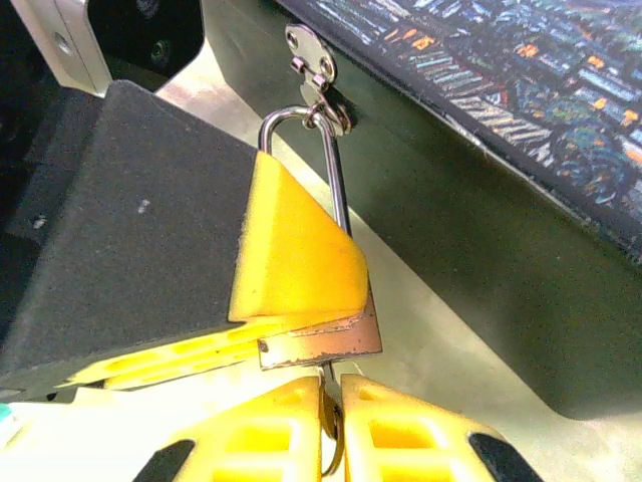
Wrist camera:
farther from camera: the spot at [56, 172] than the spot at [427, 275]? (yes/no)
no
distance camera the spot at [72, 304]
6.1 cm
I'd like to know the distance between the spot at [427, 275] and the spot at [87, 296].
11.4 cm
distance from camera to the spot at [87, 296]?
6.1 cm
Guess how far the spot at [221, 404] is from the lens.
14.2 cm
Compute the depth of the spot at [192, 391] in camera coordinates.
14.6 cm
